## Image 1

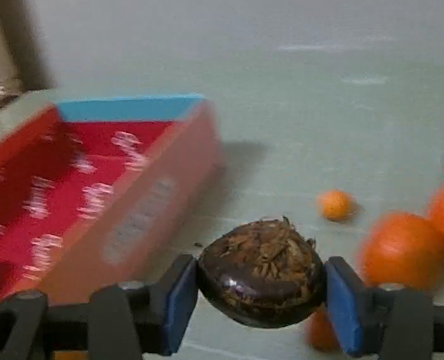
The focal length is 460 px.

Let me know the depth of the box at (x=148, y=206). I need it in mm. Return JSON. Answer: {"result_mm": 285}
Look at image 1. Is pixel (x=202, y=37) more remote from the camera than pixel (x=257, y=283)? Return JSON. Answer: {"result": true}
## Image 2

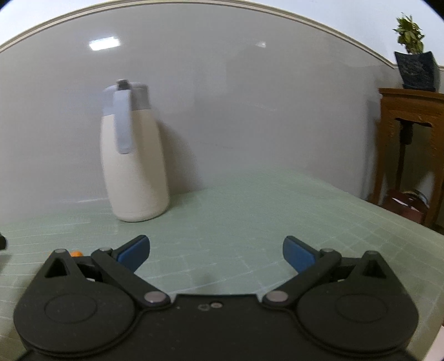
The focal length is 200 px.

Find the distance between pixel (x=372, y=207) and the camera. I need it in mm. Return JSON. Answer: {"result_mm": 348}
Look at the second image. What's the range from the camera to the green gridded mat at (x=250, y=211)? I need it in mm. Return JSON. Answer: {"result_mm": 402}
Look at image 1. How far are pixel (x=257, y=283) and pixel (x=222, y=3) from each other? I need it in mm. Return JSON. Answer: {"result_mm": 504}
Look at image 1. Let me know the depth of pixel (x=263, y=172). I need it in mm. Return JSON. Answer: {"result_mm": 356}
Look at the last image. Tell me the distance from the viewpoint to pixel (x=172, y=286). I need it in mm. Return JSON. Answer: {"result_mm": 225}
